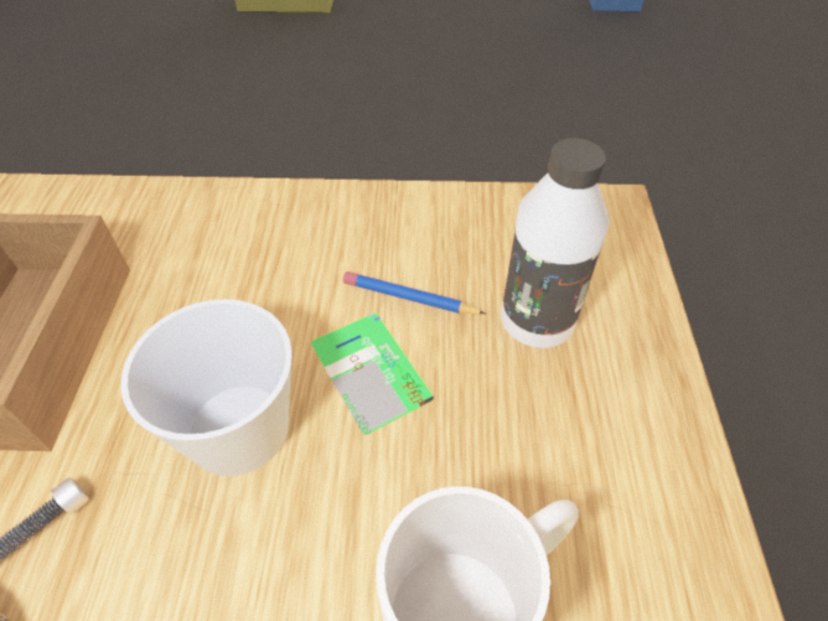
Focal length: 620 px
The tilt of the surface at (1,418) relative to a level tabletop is 90°.
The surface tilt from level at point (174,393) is 79°.
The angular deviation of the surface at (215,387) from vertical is 12°.
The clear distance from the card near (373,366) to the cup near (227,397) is 3.5 cm.
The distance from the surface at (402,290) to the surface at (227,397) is 14.5 cm.
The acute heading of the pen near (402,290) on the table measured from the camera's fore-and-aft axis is 71°.
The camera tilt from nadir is 38°.
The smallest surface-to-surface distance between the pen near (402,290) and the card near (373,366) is 1.8 cm.
